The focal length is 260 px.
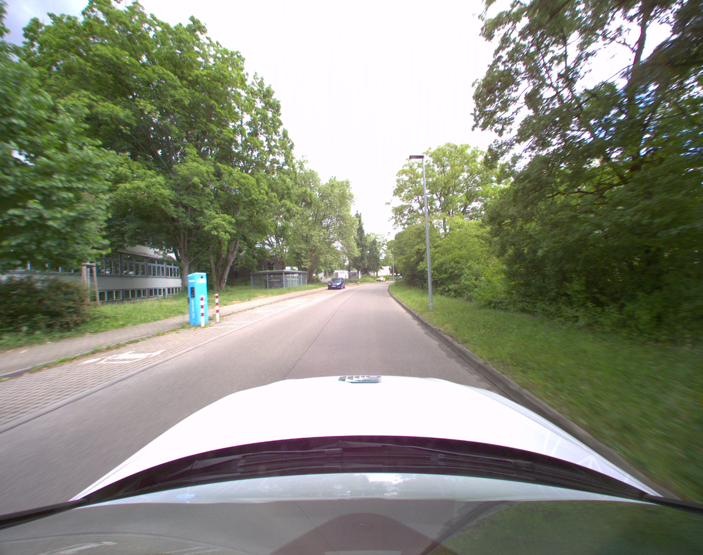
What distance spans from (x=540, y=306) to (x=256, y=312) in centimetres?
1122

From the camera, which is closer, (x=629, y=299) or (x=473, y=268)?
(x=629, y=299)

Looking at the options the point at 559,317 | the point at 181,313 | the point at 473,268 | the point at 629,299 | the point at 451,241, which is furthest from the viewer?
the point at 451,241

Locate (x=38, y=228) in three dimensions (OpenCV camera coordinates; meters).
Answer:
(-7.28, -1.07, 6.02)

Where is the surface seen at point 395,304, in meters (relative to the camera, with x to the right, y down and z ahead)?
(2.18, 1.58, 14.65)

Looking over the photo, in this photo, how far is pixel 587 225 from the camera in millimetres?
5507

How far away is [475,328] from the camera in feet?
20.3

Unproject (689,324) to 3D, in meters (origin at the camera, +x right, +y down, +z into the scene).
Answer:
(5.94, 0.85, 4.69)

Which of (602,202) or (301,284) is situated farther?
(301,284)

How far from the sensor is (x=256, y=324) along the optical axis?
9008 millimetres

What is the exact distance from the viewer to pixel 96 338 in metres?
7.06

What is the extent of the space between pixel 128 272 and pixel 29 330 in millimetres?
28750

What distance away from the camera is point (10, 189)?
520cm

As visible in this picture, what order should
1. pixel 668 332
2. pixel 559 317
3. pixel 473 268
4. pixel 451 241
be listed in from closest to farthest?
1. pixel 668 332
2. pixel 559 317
3. pixel 473 268
4. pixel 451 241

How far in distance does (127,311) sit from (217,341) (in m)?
7.06

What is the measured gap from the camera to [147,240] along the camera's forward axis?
18.5m

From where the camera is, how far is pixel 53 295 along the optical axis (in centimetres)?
712

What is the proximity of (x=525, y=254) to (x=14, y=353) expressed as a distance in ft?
43.4

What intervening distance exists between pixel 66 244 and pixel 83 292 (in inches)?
108

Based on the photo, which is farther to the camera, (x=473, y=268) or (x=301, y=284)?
(x=301, y=284)

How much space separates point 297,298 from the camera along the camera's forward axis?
20559 millimetres

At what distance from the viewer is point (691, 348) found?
444 centimetres

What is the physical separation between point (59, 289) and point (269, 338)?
624cm
